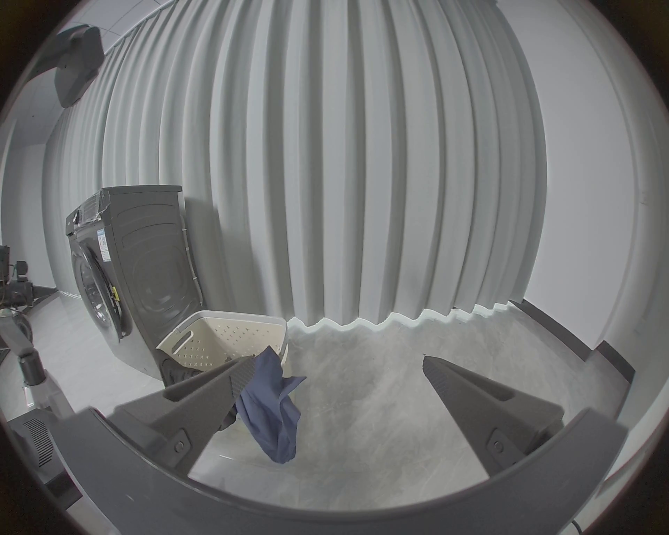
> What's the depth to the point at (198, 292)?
0.817m
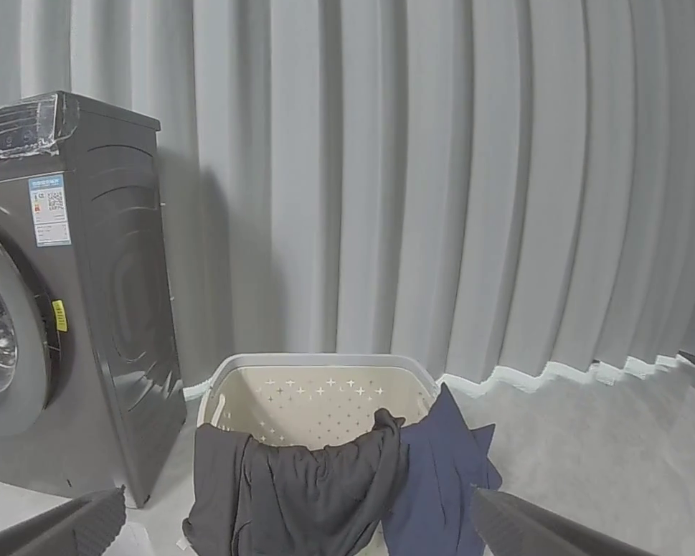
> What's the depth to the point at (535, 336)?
1.274m
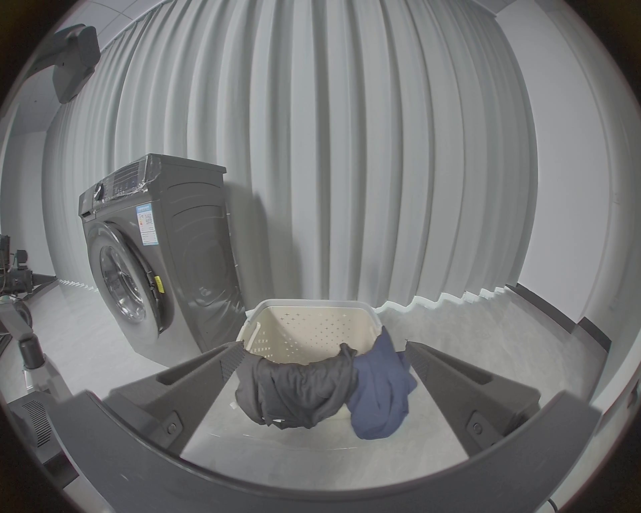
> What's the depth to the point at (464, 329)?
0.805m
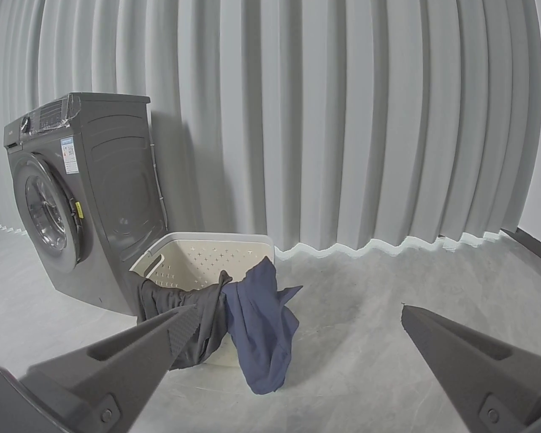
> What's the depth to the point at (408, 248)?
1.135m
